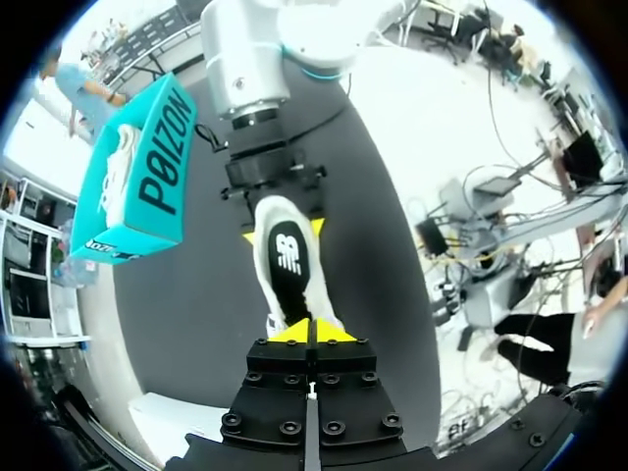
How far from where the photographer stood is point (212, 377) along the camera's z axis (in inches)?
11.67

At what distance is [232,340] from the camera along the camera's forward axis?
31.0 centimetres

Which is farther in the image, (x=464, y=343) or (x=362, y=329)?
(x=464, y=343)

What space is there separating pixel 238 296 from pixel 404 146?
4.462ft

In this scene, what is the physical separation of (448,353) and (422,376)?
3.279ft

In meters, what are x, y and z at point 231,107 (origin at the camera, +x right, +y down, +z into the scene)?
(-0.093, -0.148, 0.180)

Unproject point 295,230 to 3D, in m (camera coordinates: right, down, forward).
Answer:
(-0.028, -0.016, 0.297)

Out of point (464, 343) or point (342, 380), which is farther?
point (464, 343)

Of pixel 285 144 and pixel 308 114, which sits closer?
pixel 285 144

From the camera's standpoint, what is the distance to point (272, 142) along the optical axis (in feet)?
0.690

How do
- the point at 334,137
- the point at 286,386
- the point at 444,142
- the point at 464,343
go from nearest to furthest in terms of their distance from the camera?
the point at 286,386 < the point at 334,137 < the point at 464,343 < the point at 444,142

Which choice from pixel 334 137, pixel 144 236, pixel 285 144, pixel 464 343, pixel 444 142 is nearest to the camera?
pixel 285 144

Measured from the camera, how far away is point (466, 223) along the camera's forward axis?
2.768ft

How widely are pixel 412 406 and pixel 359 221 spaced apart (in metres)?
0.371

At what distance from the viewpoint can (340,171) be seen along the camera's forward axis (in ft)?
1.180

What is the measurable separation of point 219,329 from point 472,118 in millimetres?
2302

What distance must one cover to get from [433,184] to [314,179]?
1183 mm

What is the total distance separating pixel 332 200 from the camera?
34.9cm

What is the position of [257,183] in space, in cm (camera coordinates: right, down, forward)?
(-5.6, -5.7, 19.1)

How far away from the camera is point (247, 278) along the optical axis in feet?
1.085

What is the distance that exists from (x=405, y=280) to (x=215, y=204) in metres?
0.370

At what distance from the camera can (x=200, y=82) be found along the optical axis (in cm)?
46.0

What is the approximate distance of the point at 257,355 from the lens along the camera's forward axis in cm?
7.8
